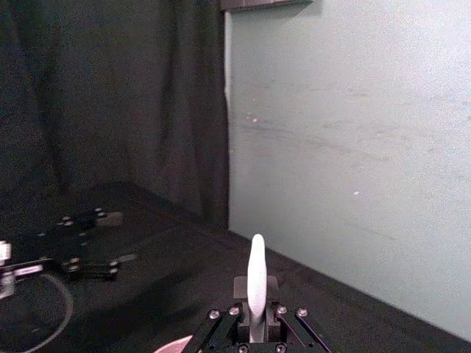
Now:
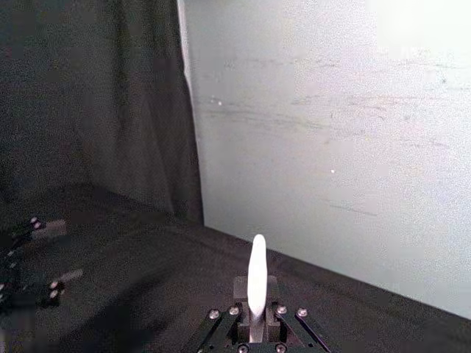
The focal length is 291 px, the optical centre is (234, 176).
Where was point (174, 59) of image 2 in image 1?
[217, 77]
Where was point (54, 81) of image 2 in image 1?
[113, 91]
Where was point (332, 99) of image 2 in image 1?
[360, 126]
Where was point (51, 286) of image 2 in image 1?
[111, 264]
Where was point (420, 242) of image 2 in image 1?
[438, 270]
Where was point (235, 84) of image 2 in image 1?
[270, 104]
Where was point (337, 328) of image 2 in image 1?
[344, 333]
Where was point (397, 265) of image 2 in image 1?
[413, 290]
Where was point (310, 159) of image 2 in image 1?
[335, 179]
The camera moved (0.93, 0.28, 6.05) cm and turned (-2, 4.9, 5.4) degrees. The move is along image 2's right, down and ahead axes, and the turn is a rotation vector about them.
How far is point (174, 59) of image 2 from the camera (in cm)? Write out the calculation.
In image 1: (217, 77)
Lens distortion: small
Corrected for the turn = (217, 77) rotated by (2, -4.9, -5.4) degrees = (182, 68)
Parallax in y = 68 - 59 = 9 px, too small to triangulate
Depth by eye: about 77.4 cm
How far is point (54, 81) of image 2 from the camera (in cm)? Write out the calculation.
In image 1: (113, 91)
Lens distortion: small
Corrected for the turn = (113, 91) rotated by (2, -4.9, -5.4) degrees = (73, 90)
Parallax in x = 73 - 54 = 19 px
Pixels from centre = 73 - 234 = -161 px
Depth = (focal length * move right - pixels from centre * move ahead) / parallax = (291 * 0.93 - (-161) * 6.05) / 19 = (270.63 - (-974.05)) / 19 = 1244.68 / 19 = 65.5 cm
